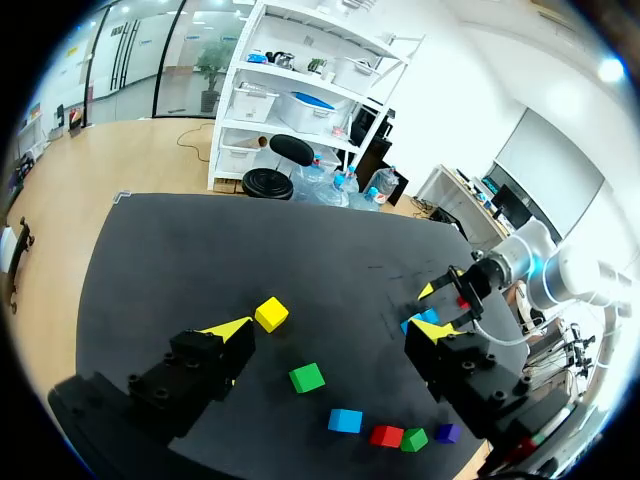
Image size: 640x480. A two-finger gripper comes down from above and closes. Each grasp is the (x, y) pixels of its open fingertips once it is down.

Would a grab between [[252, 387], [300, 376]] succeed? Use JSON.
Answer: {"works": false, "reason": "finger_hits_object"}

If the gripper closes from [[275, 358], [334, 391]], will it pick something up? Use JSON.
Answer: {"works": true}

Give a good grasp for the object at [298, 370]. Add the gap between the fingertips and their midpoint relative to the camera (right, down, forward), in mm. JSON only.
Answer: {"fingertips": [[284, 386], [321, 372]], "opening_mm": 53, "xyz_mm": [-32, 168, 222]}

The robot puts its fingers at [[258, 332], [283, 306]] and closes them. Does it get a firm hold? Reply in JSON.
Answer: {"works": true}

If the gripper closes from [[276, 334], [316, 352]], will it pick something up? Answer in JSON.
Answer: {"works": false, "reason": "misses"}

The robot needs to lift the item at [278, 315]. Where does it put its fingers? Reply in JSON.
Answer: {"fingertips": [[256, 304], [283, 331]]}

